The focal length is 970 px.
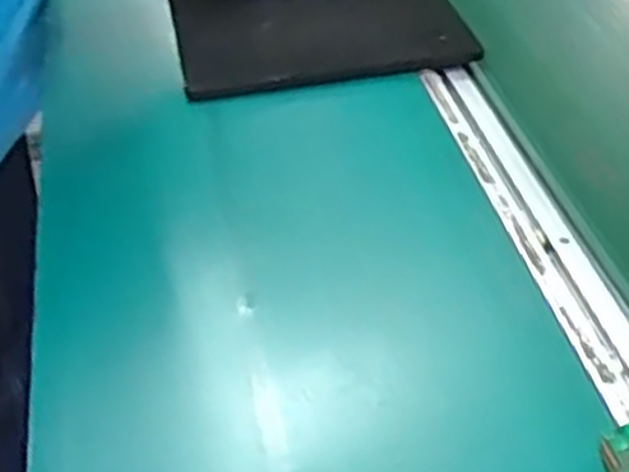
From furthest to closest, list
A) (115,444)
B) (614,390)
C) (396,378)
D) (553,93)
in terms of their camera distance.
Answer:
(115,444) > (396,378) > (553,93) > (614,390)

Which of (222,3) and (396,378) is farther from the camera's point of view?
(396,378)

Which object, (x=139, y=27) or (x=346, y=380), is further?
(x=346, y=380)

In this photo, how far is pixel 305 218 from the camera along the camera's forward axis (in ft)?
2.959

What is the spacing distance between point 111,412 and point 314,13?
51.2 centimetres

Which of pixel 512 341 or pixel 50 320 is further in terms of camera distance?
pixel 50 320

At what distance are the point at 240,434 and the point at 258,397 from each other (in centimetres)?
5.4

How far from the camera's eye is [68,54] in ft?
2.909

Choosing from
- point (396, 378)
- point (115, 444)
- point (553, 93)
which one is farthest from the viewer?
point (115, 444)

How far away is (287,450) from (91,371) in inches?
9.00

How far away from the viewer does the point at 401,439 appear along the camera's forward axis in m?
1.027

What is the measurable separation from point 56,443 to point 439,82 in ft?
2.071

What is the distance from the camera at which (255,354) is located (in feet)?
3.403

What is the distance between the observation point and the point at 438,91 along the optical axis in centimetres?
77.0

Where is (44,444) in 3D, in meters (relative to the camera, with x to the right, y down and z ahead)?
(-0.295, 0.231, 1.137)

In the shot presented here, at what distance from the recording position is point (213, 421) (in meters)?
1.085

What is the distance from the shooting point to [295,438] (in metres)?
1.070

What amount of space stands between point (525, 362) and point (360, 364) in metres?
0.177

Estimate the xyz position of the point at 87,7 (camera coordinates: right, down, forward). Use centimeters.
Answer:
(-21.5, -22.0, 96.1)

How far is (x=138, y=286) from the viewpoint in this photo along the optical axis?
40.02 inches

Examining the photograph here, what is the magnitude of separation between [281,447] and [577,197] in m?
0.465

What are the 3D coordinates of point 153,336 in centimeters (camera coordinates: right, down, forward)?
(-16.4, 10.4, 104.9)

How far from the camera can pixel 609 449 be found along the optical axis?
18.51 inches
